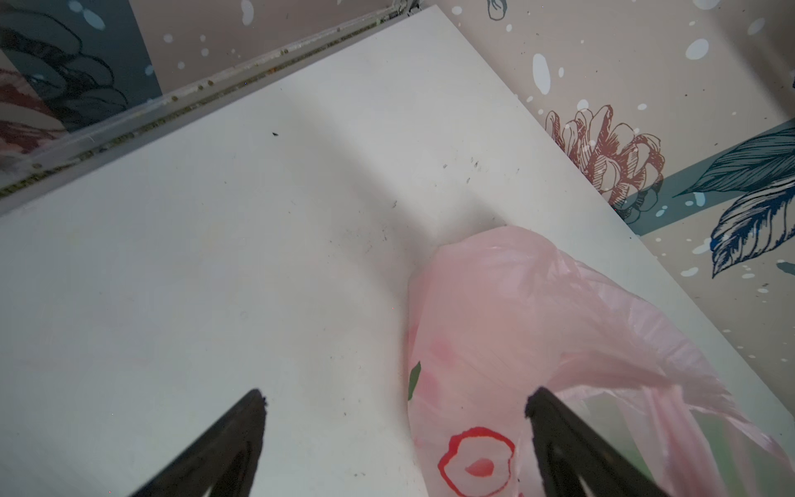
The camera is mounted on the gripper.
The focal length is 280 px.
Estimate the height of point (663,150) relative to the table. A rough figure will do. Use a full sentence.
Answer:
Relative to the table, the height of point (663,150) is 11 cm.
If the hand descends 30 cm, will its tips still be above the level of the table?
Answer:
no
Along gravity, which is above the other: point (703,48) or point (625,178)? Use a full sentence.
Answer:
The one that's higher is point (703,48).
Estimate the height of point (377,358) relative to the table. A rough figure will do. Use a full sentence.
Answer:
Point (377,358) is 0 cm above the table.
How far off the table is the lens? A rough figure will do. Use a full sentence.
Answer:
The lens's height over the table is 27 cm.
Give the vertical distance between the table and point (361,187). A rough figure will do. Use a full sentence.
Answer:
Relative to the table, the height of point (361,187) is 0 cm.
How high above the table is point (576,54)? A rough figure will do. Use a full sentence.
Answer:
Measured up from the table, point (576,54) is at 10 cm.
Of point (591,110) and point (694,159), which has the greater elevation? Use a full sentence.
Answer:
The one that's higher is point (694,159).
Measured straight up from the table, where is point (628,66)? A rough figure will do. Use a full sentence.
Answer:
Measured up from the table, point (628,66) is at 14 cm.
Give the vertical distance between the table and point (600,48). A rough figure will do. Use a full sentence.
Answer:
Measured up from the table, point (600,48) is at 13 cm.
